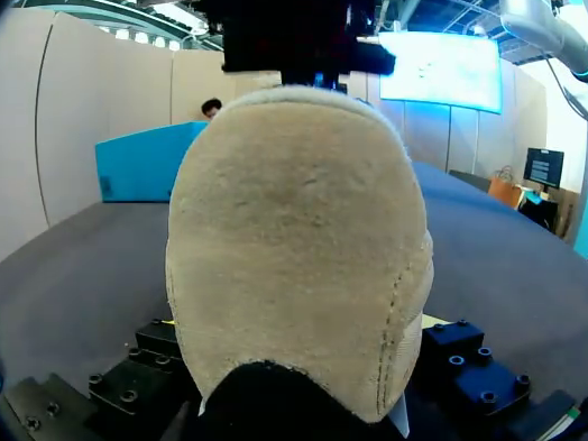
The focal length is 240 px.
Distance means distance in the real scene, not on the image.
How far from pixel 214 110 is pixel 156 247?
2.281 meters

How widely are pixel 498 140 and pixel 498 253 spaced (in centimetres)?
198.4

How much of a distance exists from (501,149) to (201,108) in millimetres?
2833

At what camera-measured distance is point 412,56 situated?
1.426 meters

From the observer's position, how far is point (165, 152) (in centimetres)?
36.7

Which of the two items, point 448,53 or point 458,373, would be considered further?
point 448,53

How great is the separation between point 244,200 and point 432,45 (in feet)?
7.111

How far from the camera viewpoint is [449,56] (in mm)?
1229

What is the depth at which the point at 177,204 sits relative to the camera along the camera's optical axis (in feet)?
0.180

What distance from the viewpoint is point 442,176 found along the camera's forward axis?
2.093 feet

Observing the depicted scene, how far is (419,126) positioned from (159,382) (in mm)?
2266

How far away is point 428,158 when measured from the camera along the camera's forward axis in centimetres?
185.7

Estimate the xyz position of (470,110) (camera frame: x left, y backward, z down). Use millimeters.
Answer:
(-1469, -1428, -938)

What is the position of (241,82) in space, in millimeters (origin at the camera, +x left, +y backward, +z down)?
(645, -2433, -1629)

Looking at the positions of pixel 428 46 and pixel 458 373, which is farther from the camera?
pixel 428 46

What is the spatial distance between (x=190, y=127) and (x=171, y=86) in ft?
7.634

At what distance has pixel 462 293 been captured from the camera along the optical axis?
0.153m

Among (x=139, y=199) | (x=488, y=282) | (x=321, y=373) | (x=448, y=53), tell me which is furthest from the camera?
(x=448, y=53)

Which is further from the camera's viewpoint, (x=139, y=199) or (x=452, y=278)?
(x=139, y=199)

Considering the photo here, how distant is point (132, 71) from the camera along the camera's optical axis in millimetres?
1409

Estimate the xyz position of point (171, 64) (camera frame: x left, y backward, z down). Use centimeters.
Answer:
(131.9, -183.9, -161.1)

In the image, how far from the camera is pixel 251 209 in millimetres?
51

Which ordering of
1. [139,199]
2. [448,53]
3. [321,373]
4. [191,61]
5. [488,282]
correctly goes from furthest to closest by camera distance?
1. [191,61]
2. [448,53]
3. [139,199]
4. [488,282]
5. [321,373]
